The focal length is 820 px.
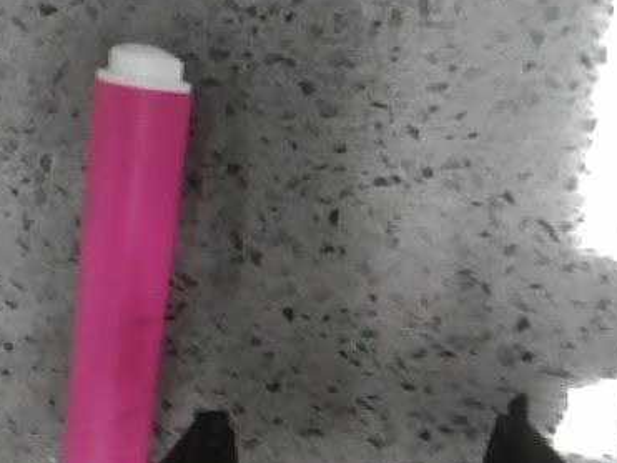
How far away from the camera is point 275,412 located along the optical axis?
151 mm

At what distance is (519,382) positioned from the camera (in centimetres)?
14.1

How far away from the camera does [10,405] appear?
161mm

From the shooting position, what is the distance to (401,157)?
0.454ft

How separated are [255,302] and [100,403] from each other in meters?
0.03

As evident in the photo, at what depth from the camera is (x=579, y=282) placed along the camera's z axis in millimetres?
137

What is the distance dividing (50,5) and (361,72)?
5.5 centimetres

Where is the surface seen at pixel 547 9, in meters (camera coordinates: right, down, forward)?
(0.038, -0.036, 0.130)

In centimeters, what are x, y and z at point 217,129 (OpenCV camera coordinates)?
(-1.6, -1.8, 14.4)

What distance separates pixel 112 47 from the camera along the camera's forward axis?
137mm

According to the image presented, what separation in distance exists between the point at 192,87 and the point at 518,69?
0.181 feet

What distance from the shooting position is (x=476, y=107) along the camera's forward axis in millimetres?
135

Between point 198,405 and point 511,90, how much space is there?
8.0 cm

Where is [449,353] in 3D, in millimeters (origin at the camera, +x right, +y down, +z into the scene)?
(25, 22, 143)

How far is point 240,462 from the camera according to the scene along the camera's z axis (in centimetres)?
15.4

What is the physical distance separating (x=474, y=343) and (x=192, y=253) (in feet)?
0.17

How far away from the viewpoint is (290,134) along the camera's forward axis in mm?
142
